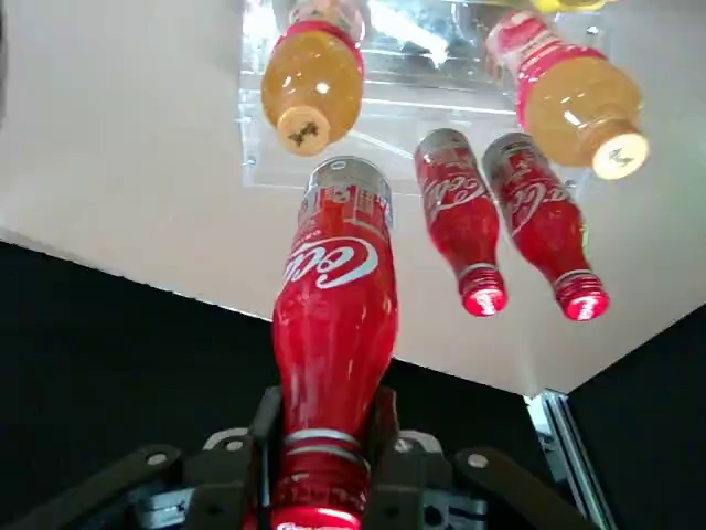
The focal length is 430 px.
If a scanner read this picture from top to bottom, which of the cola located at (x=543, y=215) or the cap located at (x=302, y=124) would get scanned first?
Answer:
the cap
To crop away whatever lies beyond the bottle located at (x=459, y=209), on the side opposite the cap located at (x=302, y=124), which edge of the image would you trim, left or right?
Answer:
right
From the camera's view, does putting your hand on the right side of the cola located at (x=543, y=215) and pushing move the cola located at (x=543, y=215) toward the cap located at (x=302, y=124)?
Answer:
yes
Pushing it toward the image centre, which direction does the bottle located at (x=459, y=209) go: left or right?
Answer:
left
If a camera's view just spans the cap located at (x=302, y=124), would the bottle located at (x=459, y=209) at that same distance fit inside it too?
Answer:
no
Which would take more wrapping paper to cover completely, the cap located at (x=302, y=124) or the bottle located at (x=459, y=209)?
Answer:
the bottle
